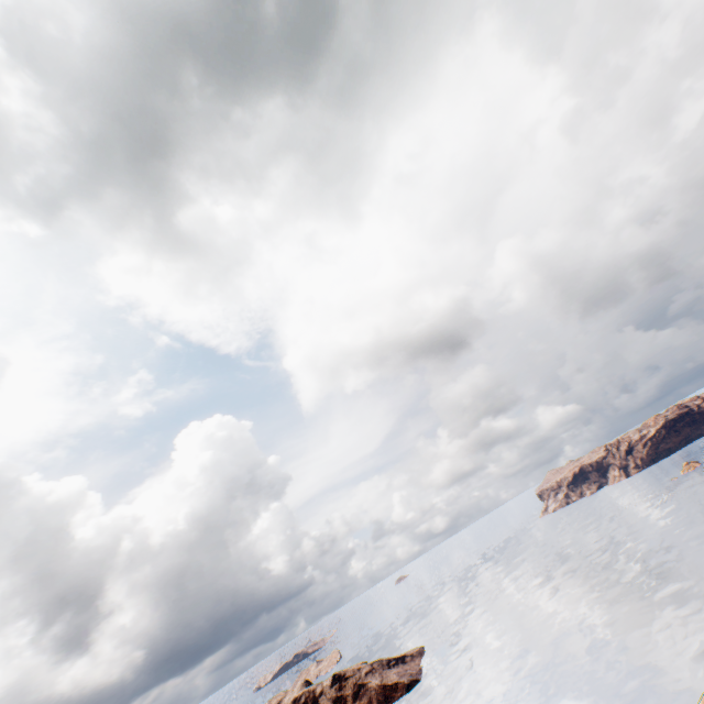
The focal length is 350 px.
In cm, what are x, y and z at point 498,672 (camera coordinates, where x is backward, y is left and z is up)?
(-6575, -2743, -5989)

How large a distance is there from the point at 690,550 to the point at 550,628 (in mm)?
30241

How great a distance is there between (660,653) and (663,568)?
88.0 feet

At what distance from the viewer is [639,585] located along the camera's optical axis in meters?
65.4

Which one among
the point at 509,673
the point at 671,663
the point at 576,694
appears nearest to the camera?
the point at 671,663

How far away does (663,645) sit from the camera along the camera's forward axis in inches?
1866

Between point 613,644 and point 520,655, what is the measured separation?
20.1 meters

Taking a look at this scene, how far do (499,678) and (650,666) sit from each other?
94.1 ft

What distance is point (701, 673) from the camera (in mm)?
39781

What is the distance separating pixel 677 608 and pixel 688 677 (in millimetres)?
16148

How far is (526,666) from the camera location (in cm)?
6241

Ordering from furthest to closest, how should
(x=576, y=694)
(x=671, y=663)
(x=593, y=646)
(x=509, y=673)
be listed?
(x=509, y=673) → (x=593, y=646) → (x=576, y=694) → (x=671, y=663)

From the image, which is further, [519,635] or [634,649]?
[519,635]

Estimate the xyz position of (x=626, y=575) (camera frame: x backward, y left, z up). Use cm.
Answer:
(-7200, -5614, -4579)

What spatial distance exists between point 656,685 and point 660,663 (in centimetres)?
403

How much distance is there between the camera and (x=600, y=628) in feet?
196

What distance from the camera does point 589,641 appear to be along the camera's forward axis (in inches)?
2290

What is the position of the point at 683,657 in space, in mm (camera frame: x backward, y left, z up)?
(-43469, -40956, -37696)

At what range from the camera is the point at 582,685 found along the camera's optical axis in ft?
162

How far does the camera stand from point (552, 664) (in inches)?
2285

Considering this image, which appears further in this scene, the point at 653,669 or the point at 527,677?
the point at 527,677

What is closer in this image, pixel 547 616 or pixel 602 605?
pixel 602 605

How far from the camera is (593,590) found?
74.6 metres
